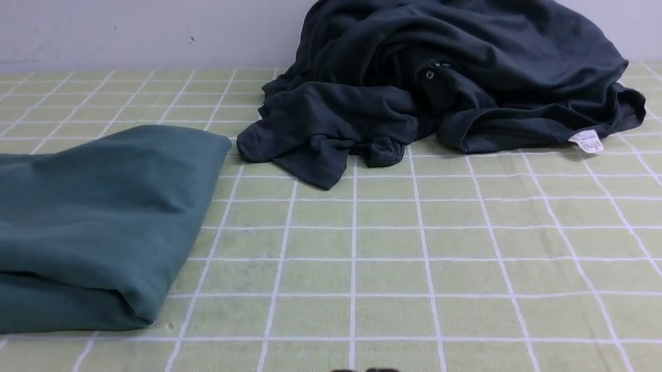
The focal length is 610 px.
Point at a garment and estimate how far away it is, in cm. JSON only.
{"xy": [440, 81], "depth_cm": 51.3}
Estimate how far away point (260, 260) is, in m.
0.406
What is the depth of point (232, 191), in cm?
48.1
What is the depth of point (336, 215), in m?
0.448
